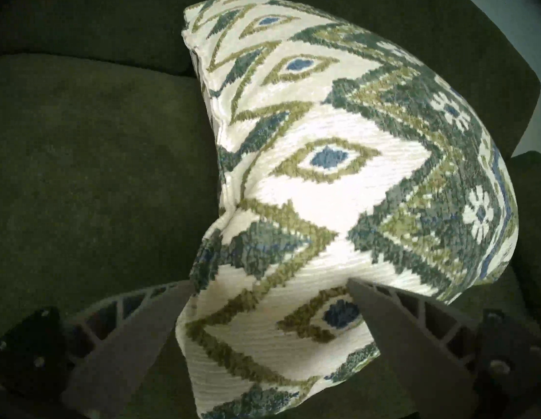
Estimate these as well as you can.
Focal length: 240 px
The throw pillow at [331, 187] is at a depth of 0.121 m.
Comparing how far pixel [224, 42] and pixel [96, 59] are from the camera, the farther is pixel [96, 59].
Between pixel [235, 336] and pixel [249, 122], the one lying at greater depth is pixel [249, 122].
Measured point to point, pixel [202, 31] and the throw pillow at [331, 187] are 0.243 m apart.
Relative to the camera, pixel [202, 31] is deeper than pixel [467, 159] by 0.084 m.
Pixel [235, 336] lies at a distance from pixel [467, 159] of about 0.194 m.
